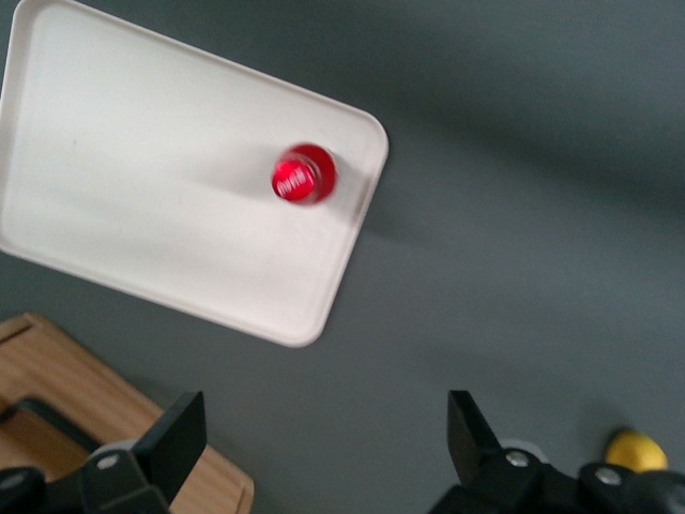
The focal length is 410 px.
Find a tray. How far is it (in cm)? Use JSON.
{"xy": [143, 141], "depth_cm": 42.5}
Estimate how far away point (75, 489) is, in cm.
9.3
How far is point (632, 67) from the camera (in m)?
0.420
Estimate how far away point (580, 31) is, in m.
0.411
